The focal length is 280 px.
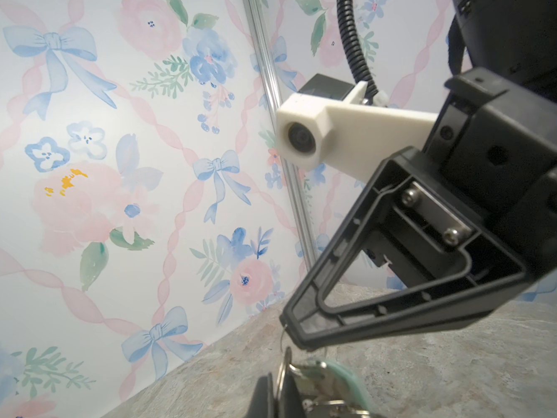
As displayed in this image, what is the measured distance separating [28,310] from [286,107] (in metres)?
0.585

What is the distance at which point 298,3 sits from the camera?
76.3 centimetres

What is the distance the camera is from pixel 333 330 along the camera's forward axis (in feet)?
0.325

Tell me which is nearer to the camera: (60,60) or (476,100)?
(476,100)

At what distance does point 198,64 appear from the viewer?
2.419 feet

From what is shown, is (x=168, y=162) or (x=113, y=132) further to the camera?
(x=168, y=162)

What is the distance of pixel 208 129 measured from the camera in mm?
744

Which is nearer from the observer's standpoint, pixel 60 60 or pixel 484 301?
pixel 484 301

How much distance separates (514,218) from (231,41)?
34.02 inches

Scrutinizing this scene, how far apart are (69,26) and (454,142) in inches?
28.66

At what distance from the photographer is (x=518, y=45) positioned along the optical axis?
0.144m

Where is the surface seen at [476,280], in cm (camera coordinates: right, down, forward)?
(6.9, 2.4, 9.8)

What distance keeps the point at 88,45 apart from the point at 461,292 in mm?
743

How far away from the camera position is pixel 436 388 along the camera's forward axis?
0.362m

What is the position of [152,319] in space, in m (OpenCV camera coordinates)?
(-0.276, 0.227, 0.599)

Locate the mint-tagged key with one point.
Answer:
[346, 383]

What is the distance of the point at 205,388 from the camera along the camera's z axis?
1.619ft

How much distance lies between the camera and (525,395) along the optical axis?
1.056 ft
